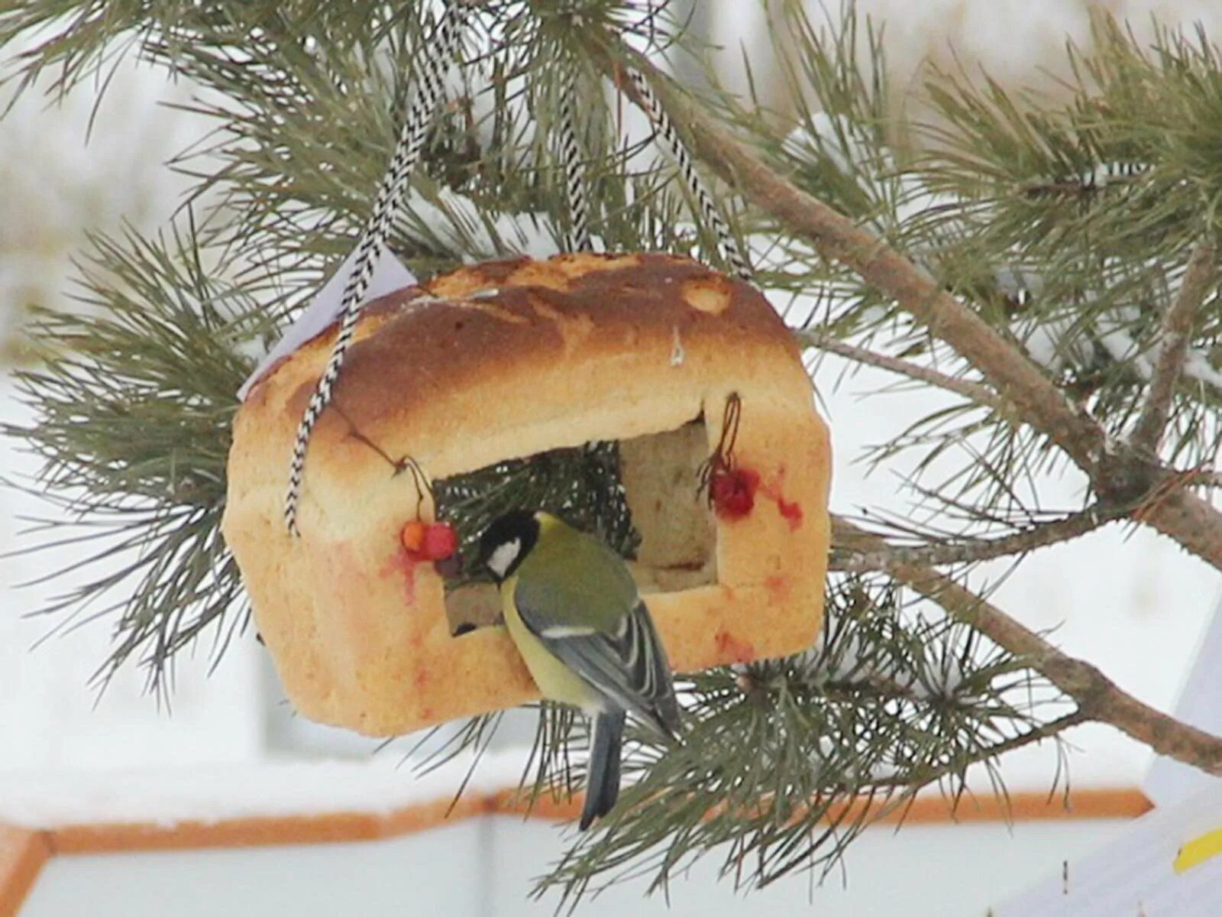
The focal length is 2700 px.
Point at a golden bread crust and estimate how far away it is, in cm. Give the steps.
Location: (498, 409)
Edges: (238, 556), (806, 380)
Apparent size = √((806 − 238)² + (556 − 380)²) = 595 px
True size ≈ 23.5 cm
Distance from the camera = focal length × true size ÷ apparent size = 2700 × 23.5 ÷ 595 = 106.6 cm
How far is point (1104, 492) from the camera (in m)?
1.236
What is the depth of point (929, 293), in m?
1.169
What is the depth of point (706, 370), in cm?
109.4
